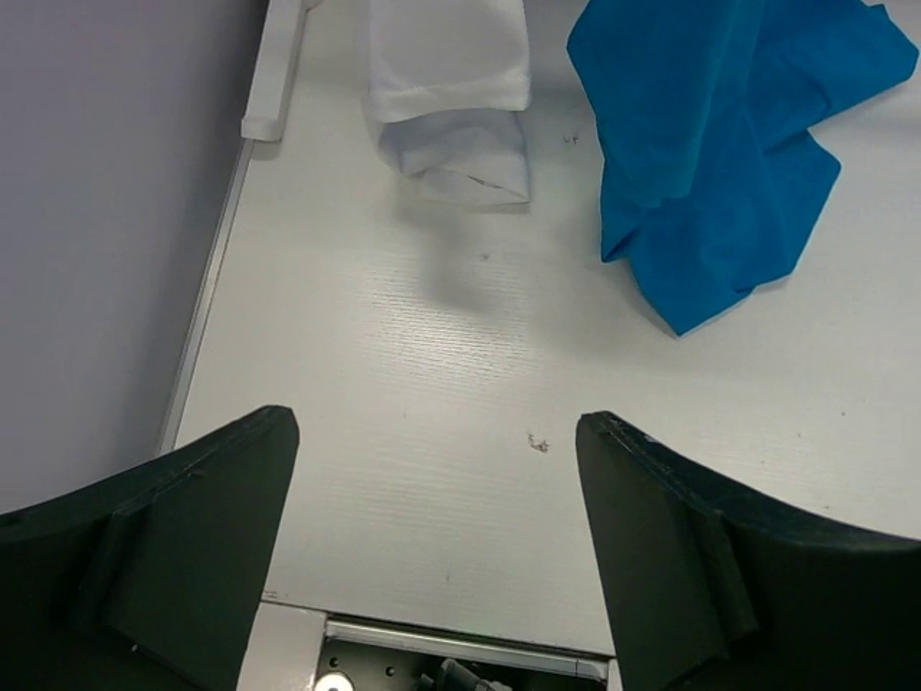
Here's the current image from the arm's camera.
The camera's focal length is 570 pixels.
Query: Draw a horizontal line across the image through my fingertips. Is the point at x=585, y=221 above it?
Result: Yes
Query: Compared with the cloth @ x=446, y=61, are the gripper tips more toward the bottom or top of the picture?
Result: Bottom
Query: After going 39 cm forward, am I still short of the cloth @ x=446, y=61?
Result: No
